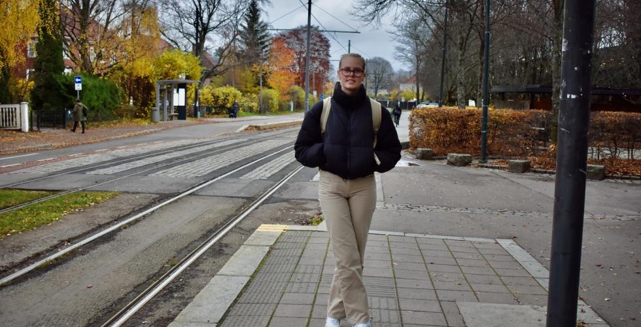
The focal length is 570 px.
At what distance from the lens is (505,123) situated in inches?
707

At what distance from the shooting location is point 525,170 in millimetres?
14797

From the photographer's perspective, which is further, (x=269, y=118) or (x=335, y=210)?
(x=269, y=118)

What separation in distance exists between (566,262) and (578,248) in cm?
9

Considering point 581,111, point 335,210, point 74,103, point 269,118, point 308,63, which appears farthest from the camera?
point 269,118

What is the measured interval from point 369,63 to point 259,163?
54048 mm

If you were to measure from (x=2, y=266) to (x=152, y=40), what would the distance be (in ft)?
106

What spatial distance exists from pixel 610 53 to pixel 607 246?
27.9m

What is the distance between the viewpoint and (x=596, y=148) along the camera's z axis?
14.6 meters

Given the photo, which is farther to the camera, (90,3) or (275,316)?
(90,3)

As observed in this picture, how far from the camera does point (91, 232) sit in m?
7.07

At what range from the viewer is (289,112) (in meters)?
75.2

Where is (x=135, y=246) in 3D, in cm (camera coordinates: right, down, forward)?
(-214, 96, 654)

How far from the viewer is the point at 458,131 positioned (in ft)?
61.3

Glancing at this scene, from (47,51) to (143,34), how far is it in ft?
21.6

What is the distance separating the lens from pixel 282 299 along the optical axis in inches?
177

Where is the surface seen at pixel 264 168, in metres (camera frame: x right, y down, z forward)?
(-1.43, 0.13, 14.41)

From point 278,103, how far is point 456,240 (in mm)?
66471

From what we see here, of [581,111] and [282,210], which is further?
[282,210]

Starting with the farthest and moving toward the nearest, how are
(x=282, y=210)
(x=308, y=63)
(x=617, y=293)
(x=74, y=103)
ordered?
(x=308, y=63)
(x=74, y=103)
(x=282, y=210)
(x=617, y=293)

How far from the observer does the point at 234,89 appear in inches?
2259

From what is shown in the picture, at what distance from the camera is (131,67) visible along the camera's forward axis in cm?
3503

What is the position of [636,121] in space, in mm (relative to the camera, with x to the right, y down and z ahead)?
(8288, -1089, 14812)
